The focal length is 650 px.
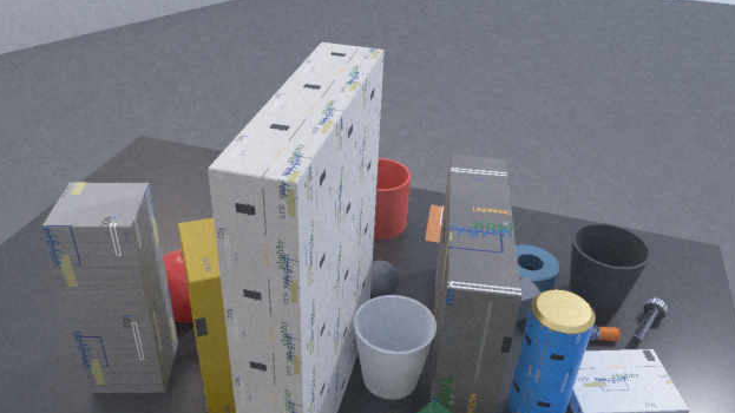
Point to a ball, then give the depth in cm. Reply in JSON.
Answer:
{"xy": [384, 279], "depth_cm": 72.8}

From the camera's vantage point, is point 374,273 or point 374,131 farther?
point 374,273

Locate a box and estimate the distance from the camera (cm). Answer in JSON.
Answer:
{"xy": [297, 257], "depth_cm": 39.5}

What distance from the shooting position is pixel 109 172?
3.140ft

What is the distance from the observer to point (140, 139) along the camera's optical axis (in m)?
1.04

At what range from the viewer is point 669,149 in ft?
8.75

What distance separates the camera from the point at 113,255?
0.53 meters

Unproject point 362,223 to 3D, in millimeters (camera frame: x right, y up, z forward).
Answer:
(-4, -15, 581)

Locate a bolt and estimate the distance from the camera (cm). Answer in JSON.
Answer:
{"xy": [651, 315], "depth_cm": 72.5}

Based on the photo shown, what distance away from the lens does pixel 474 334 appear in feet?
1.82

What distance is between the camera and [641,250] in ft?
2.41

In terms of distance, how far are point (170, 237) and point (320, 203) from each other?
18.46 inches

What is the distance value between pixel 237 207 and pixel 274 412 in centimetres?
18.4

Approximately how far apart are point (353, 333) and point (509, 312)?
0.17 metres

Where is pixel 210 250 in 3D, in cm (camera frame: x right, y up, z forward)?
(-12.8, -3.6, 52.5)

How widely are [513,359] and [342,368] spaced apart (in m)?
0.19

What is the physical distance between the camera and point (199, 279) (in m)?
0.50

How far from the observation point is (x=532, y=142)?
2674 mm
